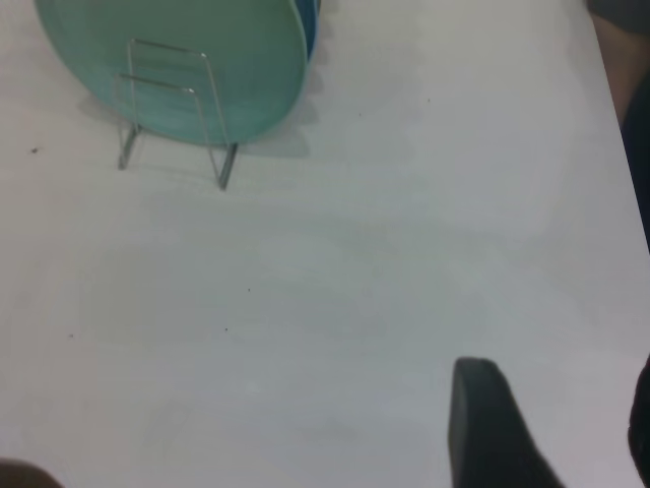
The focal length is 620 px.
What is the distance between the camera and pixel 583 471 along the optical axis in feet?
1.363

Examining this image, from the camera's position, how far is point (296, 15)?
43.0cm

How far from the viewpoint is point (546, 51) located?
24.76 inches

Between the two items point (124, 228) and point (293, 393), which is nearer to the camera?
point (293, 393)

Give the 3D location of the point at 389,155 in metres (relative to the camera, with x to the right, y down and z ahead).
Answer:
(0.061, -0.083, 0.544)

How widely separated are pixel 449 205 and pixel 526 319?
4.47 inches

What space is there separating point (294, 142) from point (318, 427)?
9.81 inches

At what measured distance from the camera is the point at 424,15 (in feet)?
2.109

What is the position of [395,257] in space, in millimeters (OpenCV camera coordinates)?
(60, 7, 490)

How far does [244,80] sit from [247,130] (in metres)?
0.041

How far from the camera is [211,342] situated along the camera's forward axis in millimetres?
442

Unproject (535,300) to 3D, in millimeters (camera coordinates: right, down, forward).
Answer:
(167, 40, 481)

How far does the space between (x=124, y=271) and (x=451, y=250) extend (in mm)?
255

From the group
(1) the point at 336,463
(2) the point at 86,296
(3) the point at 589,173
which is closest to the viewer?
(1) the point at 336,463

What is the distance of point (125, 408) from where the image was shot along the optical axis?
1.356 ft

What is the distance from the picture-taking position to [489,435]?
0.311 ft

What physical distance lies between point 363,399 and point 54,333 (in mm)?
220

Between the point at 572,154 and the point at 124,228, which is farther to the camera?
the point at 572,154

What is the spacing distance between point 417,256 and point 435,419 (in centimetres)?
12.9

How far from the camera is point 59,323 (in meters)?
0.440

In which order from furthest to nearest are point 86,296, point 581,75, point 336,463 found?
point 581,75 → point 86,296 → point 336,463

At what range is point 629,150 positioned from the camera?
57.1cm

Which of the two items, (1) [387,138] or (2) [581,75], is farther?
(2) [581,75]
